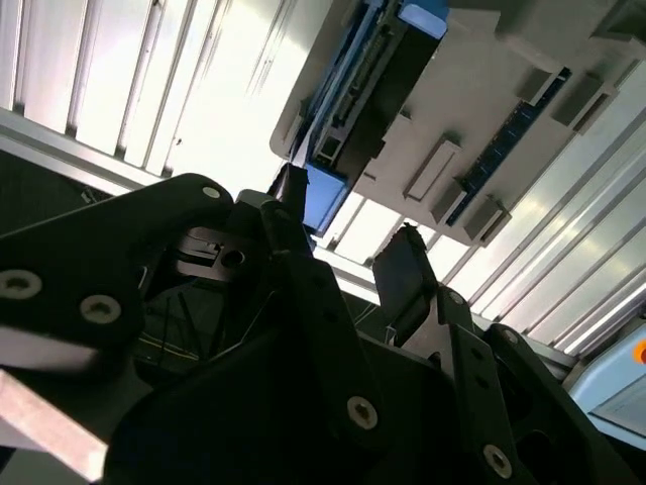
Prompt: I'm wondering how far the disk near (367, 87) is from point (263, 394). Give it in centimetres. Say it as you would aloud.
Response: twelve centimetres

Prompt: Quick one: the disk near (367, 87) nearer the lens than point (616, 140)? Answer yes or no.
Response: yes

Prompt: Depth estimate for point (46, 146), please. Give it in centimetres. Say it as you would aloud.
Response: thirty-three centimetres

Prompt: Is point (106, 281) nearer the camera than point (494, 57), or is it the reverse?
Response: point (106, 281)

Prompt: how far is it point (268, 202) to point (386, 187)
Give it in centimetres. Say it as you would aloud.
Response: twenty-three centimetres

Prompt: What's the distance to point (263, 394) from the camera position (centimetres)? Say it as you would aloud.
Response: seven centimetres

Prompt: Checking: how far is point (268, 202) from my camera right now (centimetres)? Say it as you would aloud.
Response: twelve centimetres

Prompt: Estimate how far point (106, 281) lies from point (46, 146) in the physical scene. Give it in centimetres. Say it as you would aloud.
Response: thirty-three centimetres

